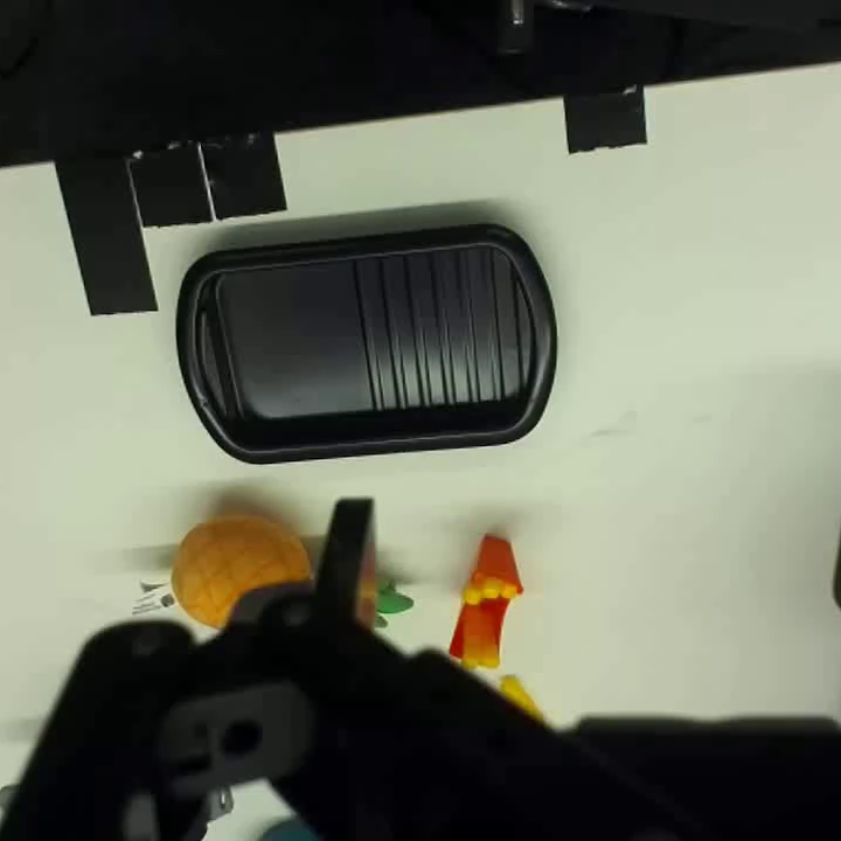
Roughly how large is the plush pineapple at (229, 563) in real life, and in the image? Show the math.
True span ≈ 9.6 cm
Edge pixels: (173, 595), (293, 529)
Span in the image = √((293 − 173)² + (595 − 529)²) = 137 px
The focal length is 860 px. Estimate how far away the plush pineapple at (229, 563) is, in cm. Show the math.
Distance = focal length × true span / span in the image = 860 × 9.6 / 137 = 60.3 cm
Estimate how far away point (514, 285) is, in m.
0.575
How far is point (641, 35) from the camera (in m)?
1.300
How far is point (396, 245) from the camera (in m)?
0.567
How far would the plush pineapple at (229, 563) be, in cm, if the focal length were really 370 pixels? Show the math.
Distance = focal length × true span / span in the image = 370 × 9.6 / 137 = 25.9 cm
